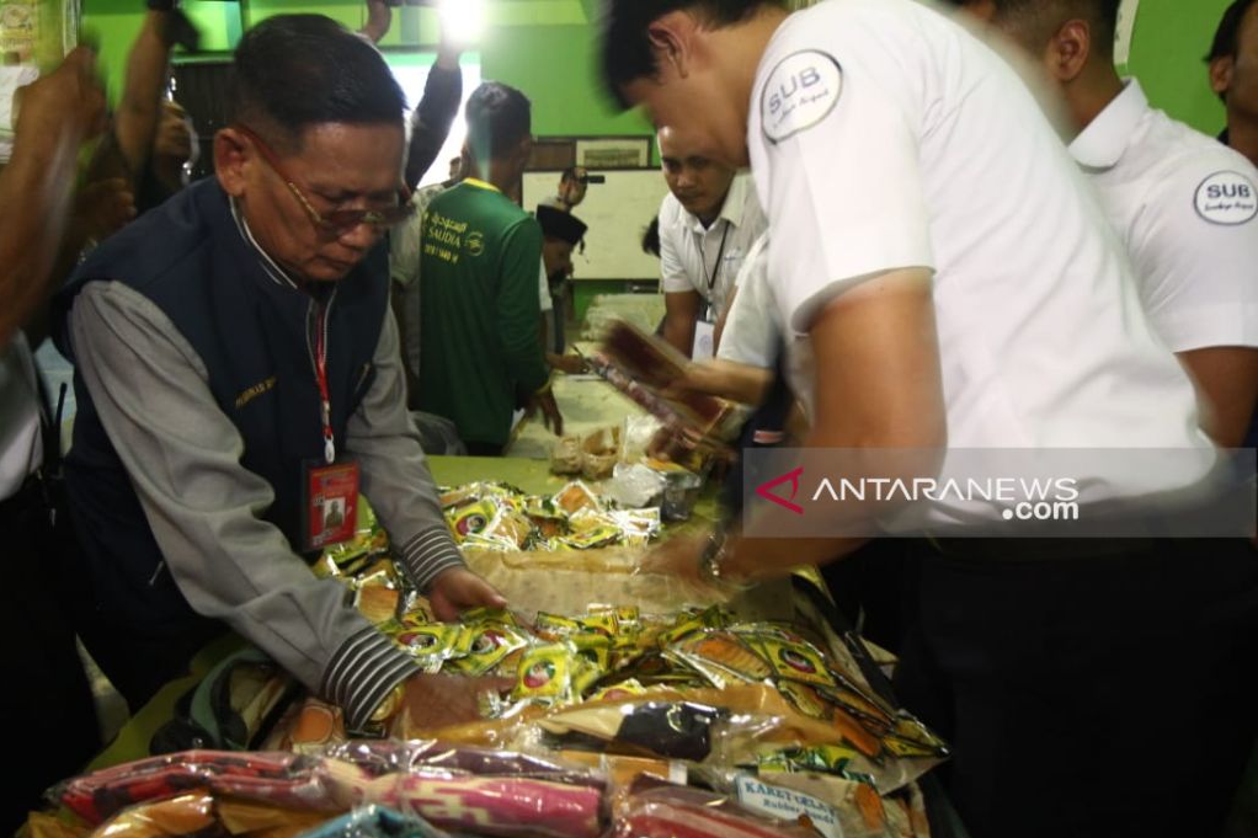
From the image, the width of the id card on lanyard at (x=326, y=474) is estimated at 6.2 cm.
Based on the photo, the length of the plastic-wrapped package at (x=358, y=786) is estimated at 34.1 cm.
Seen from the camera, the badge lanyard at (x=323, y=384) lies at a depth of 111.8 cm.
